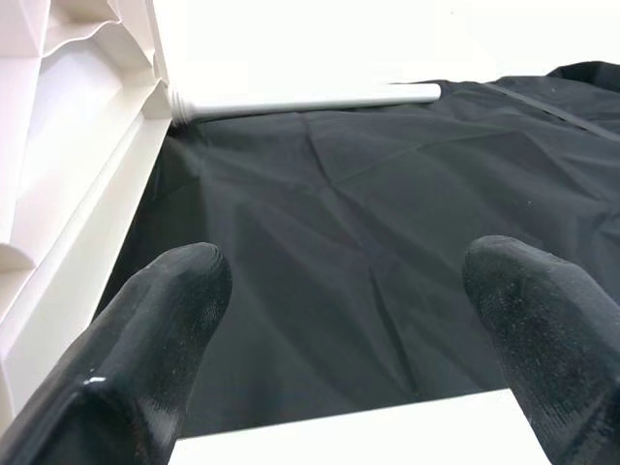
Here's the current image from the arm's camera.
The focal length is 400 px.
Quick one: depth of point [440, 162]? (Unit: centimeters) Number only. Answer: 40.8
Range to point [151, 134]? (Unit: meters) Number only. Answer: 0.425
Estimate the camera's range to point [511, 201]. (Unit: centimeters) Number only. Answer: 33.9
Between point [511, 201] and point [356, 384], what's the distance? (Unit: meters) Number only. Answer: 0.231
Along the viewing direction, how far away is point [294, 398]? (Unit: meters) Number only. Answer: 0.190
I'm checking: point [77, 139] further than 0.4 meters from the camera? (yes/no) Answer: no
